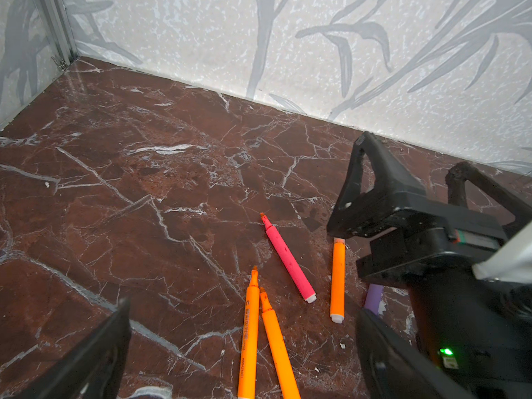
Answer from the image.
From the camera's angle, does the purple marker pen at column 374, row 297 head right if it's pushed away from the red-pink marker pen at column 289, row 261? Answer: yes
Would the right arm have the shorter reach to the purple marker pen at column 374, row 297, if arms stood at the photo's left and right edges? Answer: yes
